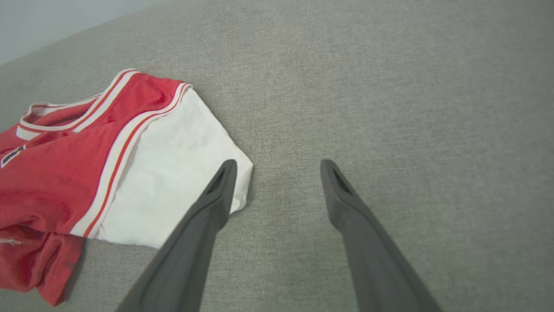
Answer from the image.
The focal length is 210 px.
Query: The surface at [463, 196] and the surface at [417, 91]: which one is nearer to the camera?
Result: The surface at [463, 196].
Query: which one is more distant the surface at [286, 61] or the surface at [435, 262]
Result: The surface at [286, 61].
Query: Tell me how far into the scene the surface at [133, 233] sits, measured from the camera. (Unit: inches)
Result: Approx. 6.3 in.
